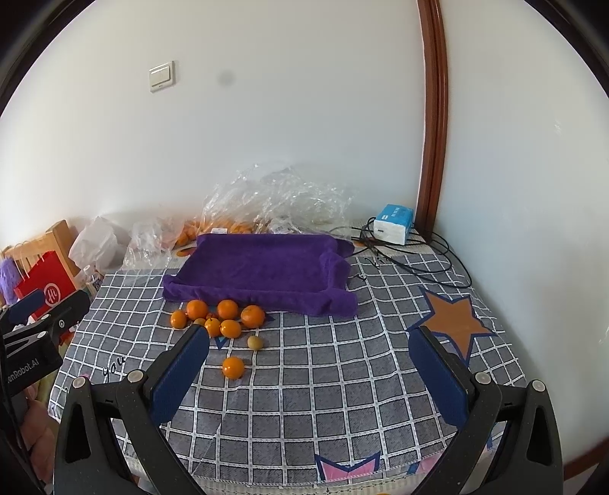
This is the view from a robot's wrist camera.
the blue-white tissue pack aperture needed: 9 centimeters
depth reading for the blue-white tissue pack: 57 centimeters
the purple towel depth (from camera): 51 centimeters
